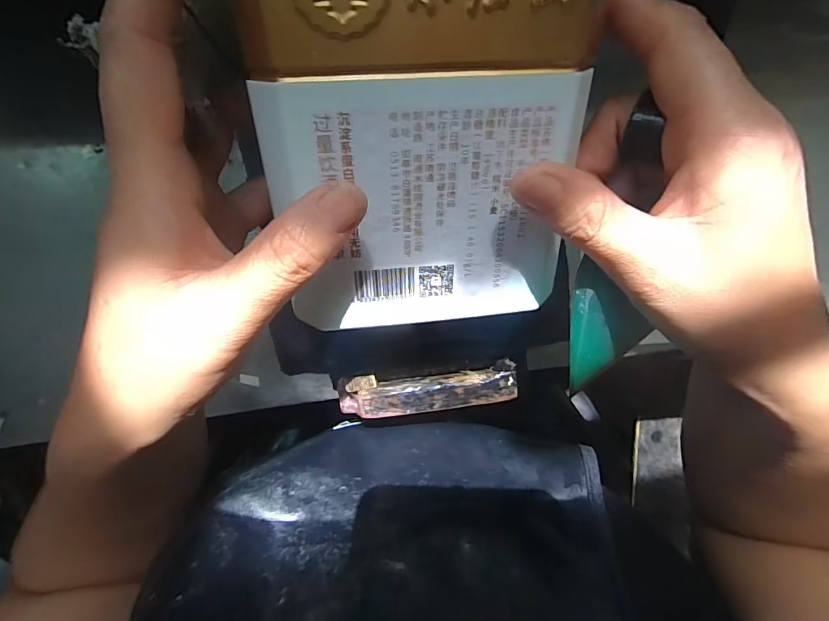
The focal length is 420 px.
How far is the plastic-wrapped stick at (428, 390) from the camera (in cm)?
23.8
